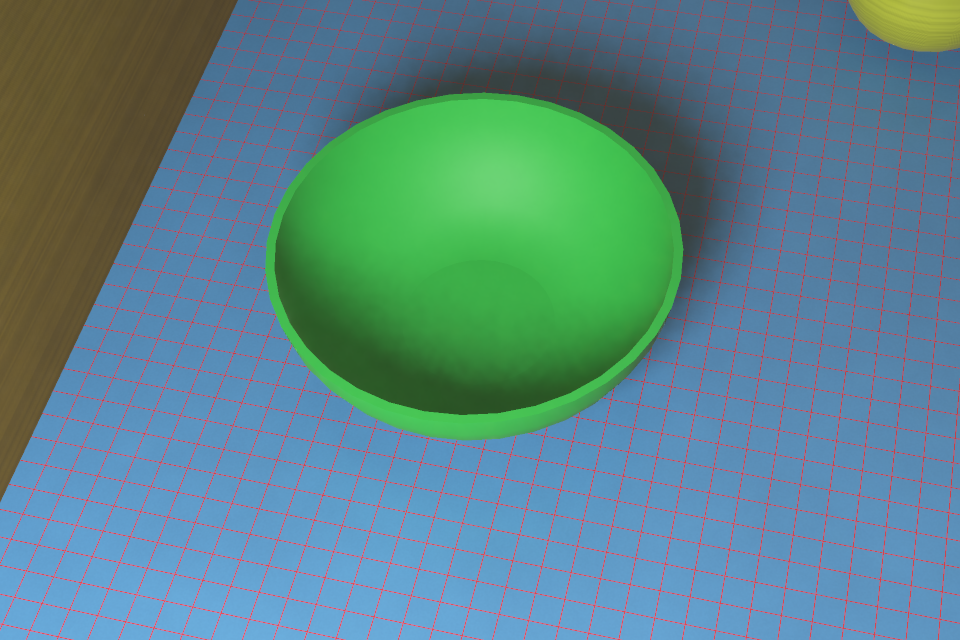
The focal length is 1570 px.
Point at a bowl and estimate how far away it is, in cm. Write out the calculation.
Location: (474, 264)
Edge pixels: (265, 267), (681, 267)
Size in the image = 681 − 265 = 416 px
True size ≈ 13.4 cm
Depth = focal length × true size ÷ size in the image = 1570 × 13.4 ÷ 416 = 50.6 cm
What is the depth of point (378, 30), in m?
0.64
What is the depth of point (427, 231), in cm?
56.5
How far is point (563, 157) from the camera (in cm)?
55.5
